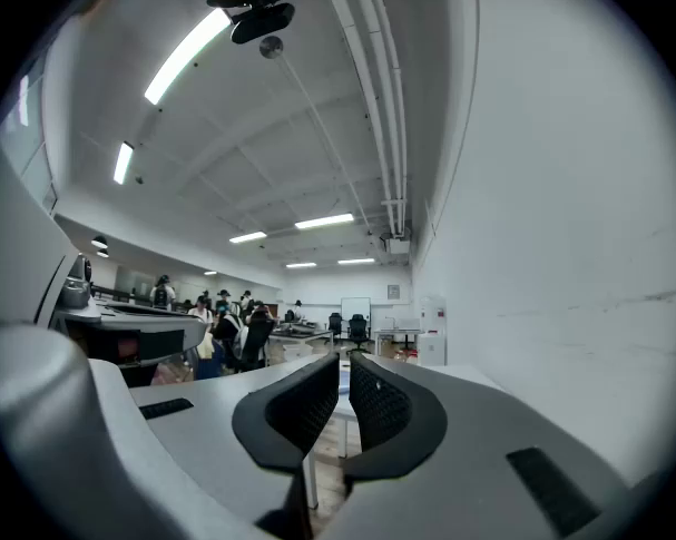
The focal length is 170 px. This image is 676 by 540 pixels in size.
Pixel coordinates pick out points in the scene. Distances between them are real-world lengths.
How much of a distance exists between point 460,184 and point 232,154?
367.6cm

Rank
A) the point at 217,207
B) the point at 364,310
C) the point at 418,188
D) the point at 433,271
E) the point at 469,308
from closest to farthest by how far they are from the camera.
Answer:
the point at 469,308
the point at 433,271
the point at 418,188
the point at 217,207
the point at 364,310

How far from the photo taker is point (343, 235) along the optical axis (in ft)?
17.049

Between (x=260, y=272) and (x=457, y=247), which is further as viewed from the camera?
(x=260, y=272)

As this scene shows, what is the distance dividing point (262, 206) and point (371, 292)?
13.943ft

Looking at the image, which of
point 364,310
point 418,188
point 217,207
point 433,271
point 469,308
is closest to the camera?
point 469,308

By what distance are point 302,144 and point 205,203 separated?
332.8 cm

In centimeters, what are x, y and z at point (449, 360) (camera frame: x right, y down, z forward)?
(117.8, 96.1, 145.0)

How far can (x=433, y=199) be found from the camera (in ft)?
6.260

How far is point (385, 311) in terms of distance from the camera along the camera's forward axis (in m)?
5.511

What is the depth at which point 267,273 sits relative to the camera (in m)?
6.400

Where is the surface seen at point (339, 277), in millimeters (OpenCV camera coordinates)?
(41, 278, 5976)

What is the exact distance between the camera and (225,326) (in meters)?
1.981

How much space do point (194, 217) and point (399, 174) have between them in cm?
528.0

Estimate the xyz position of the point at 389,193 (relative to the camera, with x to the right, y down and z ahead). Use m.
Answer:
(0.732, -1.115, 2.250)

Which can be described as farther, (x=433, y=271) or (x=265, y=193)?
(x=265, y=193)

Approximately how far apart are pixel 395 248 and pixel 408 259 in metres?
1.363

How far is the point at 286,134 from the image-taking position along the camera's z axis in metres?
2.308

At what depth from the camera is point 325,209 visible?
13.537ft

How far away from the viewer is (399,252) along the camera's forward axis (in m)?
4.576

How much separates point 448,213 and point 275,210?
4.059m

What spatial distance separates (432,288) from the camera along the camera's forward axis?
8.067 ft

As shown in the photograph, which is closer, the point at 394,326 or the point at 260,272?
the point at 394,326
